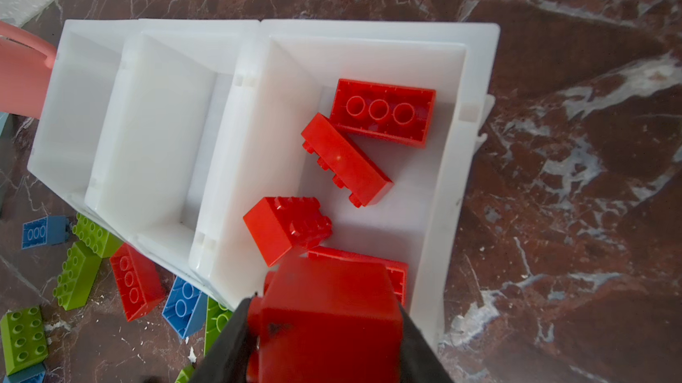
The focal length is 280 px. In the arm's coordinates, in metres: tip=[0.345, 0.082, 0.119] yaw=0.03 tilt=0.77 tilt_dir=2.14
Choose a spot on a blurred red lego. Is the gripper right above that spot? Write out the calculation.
Blurred red lego: at (329, 323)
Spot straight below the gripper: (312, 311)
Offset right in the image ≈ 0.015 m
Offset up in the image ≈ 0.006 m (measured in the arm's xy plane; from this camera angle, the point appears below the landing spot)
Image right, in the arm's axes = (cos(yaw), sin(yaw)) = (cos(0.03), sin(0.03)) = (1.000, 0.030)
Image up, in the arm's axes = (-sin(yaw), cos(yaw)) = (-0.030, 1.000)
Move = offset right × image right + offset up × image up = 0.015 × (1.000, 0.030) + 0.006 × (-0.030, 1.000) = (0.015, 0.006) m
New position = tip + move = (0.345, 0.082) + (0.015, 0.006) = (0.360, 0.088) m
Distance to move = √(0.015² + 0.006²) = 0.016 m
Lined up (within 0.02 m)? 0.016 < 0.02, so yes
